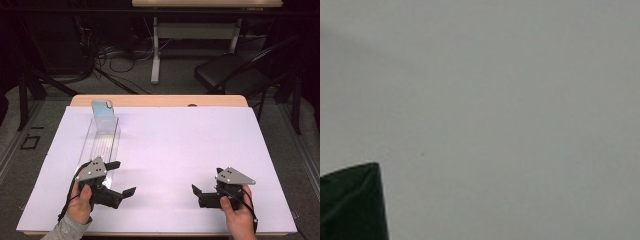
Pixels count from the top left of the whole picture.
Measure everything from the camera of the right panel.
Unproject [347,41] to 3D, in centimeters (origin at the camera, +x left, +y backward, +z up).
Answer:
(8.2, -30.5, 4.9)

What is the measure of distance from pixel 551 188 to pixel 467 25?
0.476ft

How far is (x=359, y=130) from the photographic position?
242 millimetres

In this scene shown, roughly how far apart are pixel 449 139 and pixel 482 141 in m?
0.017

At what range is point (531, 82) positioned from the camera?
249mm

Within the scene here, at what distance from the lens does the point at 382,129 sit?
0.240m

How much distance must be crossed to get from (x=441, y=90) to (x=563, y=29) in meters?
0.089

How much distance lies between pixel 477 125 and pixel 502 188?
43 millimetres

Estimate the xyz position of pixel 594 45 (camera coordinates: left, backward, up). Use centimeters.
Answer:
(-7.0, -26.6, 4.5)

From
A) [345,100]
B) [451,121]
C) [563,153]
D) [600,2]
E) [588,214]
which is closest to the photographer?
[588,214]

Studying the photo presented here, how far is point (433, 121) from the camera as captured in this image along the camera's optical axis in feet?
0.782

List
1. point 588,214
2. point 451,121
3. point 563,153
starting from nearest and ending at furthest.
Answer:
point 588,214
point 563,153
point 451,121

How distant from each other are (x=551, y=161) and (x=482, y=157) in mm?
33

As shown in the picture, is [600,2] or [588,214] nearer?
[588,214]

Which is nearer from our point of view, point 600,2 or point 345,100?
point 345,100

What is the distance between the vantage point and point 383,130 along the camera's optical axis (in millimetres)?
239

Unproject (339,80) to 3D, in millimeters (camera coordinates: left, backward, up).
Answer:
(79, -276, 22)

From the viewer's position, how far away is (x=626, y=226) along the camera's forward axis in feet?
0.570

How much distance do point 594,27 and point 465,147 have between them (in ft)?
0.403

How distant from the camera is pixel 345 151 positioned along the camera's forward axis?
0.232 m

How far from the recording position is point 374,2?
0.337 meters

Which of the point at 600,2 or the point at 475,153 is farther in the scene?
the point at 600,2

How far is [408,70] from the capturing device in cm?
27.3
